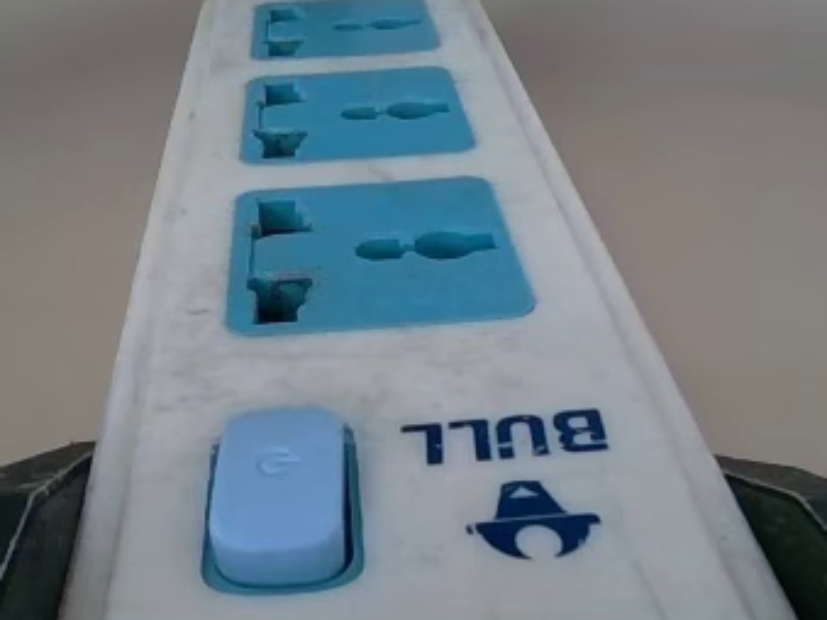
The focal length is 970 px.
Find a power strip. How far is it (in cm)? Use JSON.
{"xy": [420, 591], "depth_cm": 7.0}
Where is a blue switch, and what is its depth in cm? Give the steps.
Pixel: (281, 469)
Endpoints: (211, 499), (347, 499)
Size in the image = 347 - 211 = 136 px
Actual size ≈ 1.0 cm
Depth = focal length · actual size / size in the image = 970 · 1.0 / 136 = 7.1 cm
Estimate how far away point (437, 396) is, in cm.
8.7
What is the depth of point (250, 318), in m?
0.10
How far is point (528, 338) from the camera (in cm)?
9.2
